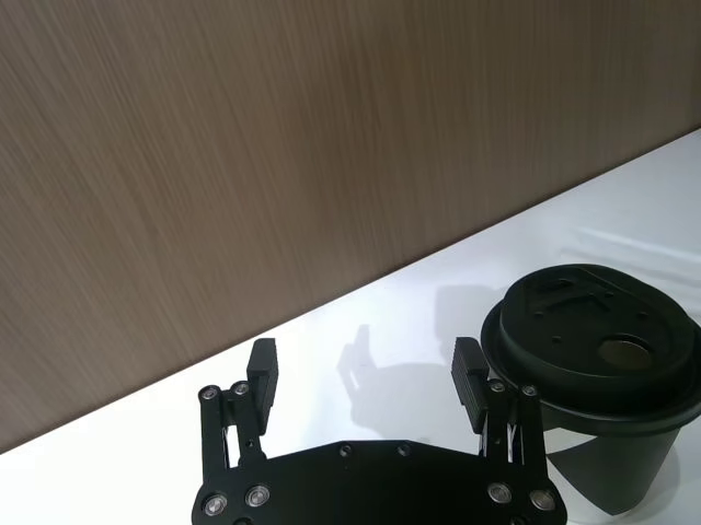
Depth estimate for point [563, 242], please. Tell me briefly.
Looks like 419 millimetres.

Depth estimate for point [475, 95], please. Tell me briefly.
Looks like 409 millimetres.

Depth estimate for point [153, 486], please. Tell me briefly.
Looks like 283 millimetres.

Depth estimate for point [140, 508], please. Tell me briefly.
Looks like 271 millimetres.

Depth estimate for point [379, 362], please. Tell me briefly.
Looks like 334 millimetres.

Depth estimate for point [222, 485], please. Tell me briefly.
Looks like 113 millimetres.

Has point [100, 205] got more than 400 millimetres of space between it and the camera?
Nope

